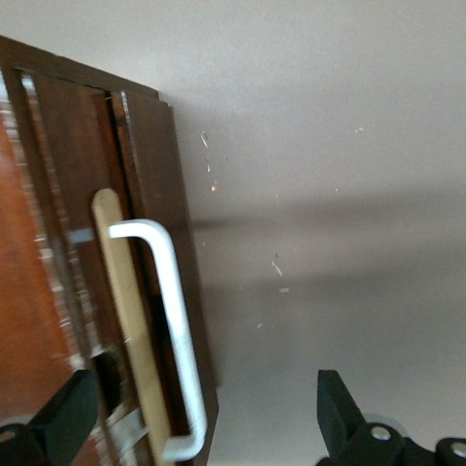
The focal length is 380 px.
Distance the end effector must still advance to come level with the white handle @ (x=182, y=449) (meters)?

0.074

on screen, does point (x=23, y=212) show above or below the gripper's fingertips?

above

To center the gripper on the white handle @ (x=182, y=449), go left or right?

left

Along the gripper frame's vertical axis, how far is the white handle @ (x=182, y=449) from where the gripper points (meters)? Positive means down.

0.084

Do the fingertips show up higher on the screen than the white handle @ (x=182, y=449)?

yes

